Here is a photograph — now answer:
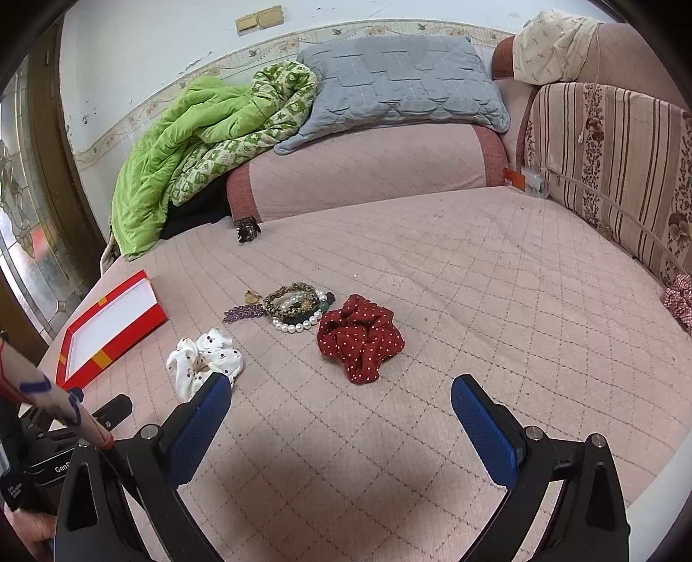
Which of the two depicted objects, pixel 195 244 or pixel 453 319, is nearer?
pixel 453 319

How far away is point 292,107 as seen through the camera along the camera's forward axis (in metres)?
0.544

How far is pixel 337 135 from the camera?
0.595 meters

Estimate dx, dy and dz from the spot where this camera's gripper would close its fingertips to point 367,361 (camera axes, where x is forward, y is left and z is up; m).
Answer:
(0.087, -0.020, -0.016)

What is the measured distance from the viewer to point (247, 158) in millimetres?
621

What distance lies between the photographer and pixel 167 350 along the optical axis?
1.007 feet

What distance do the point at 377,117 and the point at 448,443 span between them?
69.5cm

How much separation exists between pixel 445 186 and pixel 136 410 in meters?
0.772

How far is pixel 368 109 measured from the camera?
0.540 meters

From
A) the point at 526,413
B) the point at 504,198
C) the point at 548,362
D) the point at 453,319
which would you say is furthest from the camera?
the point at 504,198

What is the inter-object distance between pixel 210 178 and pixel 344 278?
1.820 feet

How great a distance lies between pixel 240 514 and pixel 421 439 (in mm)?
150

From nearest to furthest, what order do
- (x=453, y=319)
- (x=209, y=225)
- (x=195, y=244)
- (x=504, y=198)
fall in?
1. (x=453, y=319)
2. (x=504, y=198)
3. (x=195, y=244)
4. (x=209, y=225)

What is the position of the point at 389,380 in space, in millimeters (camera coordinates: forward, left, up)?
(224, -42, -73)

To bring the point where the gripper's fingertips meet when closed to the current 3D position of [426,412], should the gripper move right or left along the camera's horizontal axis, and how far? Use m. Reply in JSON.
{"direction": "right", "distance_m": 0.066}

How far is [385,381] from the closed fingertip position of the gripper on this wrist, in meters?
0.108

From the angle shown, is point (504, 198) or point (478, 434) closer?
point (478, 434)

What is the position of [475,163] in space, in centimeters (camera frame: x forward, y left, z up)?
(57.5, -35.4, 35.7)

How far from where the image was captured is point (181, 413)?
0.072 meters

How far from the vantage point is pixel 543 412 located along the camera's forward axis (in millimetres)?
156

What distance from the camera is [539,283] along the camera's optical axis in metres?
0.275

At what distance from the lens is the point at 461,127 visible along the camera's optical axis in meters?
0.563

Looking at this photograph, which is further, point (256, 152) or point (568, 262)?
point (256, 152)

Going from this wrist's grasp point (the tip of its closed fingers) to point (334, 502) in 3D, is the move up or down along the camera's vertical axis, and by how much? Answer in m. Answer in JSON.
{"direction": "down", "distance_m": 0.104}

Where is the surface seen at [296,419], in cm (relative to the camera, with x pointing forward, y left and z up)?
(20.4, 3.8, -10.2)

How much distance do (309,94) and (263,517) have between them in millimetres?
786

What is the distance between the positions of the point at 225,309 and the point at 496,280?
37.5 centimetres
